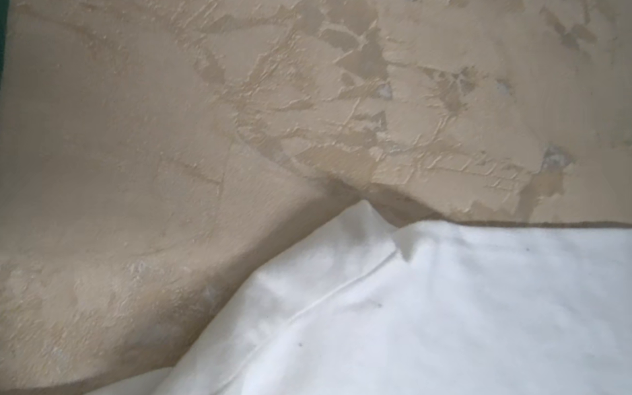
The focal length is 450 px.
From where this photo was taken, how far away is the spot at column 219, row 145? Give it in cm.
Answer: I'd say 20.2 cm.
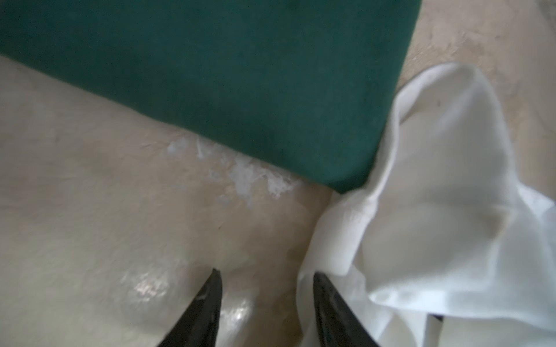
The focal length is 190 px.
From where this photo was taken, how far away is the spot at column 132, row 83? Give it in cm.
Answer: I'd say 6.9 cm.
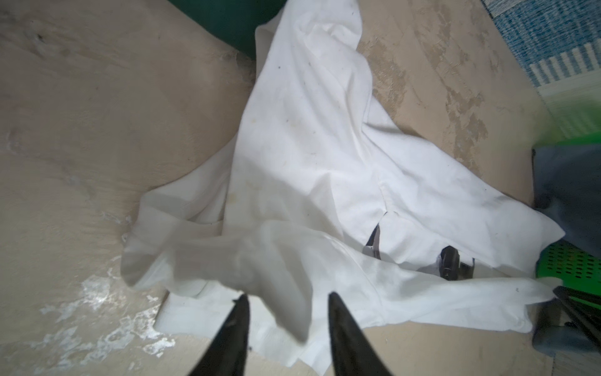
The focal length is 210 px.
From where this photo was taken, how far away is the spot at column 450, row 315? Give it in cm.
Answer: I'd say 30.1 cm.
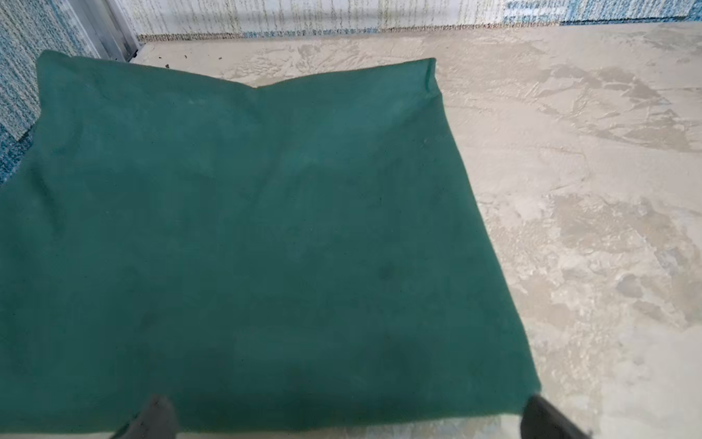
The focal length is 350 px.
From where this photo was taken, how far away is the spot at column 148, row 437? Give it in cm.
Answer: I'd say 8.3 cm.
